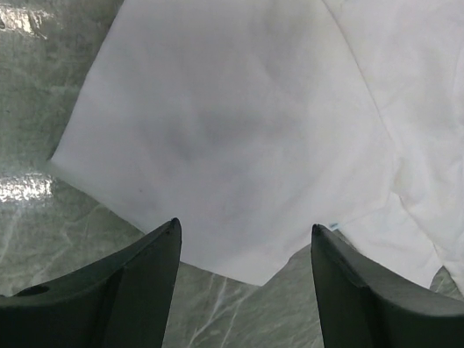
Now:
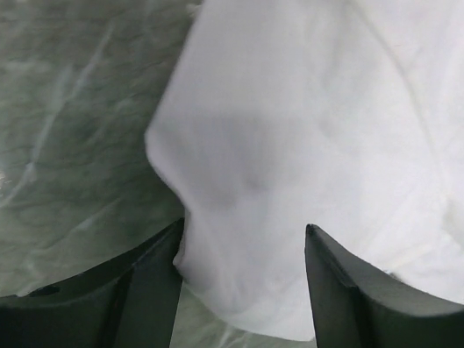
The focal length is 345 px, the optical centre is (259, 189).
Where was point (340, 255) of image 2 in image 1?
on the gripper
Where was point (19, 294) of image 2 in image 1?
[56, 256]
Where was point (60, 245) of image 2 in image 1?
[85, 219]
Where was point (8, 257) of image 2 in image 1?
[48, 226]
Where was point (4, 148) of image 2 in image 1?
[47, 146]
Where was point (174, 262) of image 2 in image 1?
on the gripper
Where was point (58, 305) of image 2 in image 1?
on the gripper
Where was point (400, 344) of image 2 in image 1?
on the gripper
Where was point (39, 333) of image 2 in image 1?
on the gripper
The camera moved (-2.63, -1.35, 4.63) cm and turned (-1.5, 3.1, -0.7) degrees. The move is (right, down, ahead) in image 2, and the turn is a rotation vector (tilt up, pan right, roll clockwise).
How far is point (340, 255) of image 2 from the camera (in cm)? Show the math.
Same point in image 1: it moves with the camera, so can't triangulate
Depth by eye ≈ 10.6 cm
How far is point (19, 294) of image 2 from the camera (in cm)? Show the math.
Same point in image 1: (56, 256)
Lens distortion: small
With the camera's turn undone = (56, 256) rotated by (1.5, -3.1, 0.7) degrees = (30, 246)
Disparity in y = 246 - 294 = -48 px
Pixels from centre = 246 - 189 = 57 px
Depth = (focal length * move down - pixels from centre * move ahead) / disparity = (345 * (-1.35) - 57 * 4.63) / (-48) = (-465.75 - 263.91) / (-48) = -729.66 / (-48) = 15.2 cm
